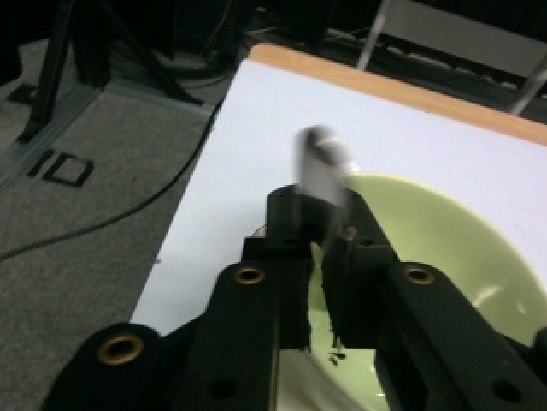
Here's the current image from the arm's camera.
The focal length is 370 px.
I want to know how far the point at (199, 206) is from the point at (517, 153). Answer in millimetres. 331
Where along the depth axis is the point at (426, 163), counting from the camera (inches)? 12.8
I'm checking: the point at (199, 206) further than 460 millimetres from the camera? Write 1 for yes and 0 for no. 0
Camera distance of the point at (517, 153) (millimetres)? 374
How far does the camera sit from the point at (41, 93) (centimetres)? 107.3
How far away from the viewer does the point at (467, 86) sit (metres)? 1.976
